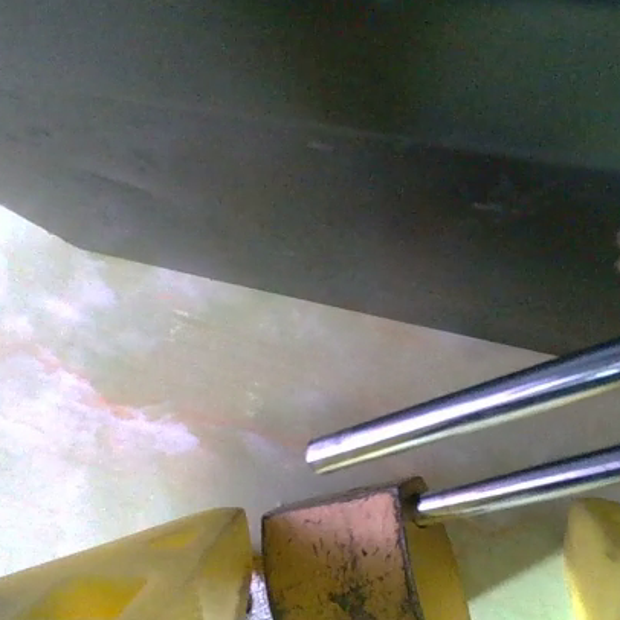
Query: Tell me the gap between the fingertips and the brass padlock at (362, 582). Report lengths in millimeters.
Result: 13 mm
